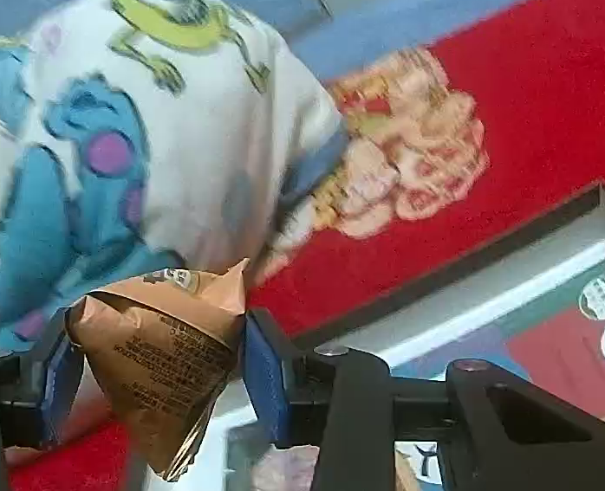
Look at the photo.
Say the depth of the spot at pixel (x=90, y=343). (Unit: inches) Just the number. 5
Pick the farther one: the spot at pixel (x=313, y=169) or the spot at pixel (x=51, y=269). spot at pixel (x=313, y=169)
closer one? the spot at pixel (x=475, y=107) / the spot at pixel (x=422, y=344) spot at pixel (x=422, y=344)
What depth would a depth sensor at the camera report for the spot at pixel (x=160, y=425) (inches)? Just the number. 5
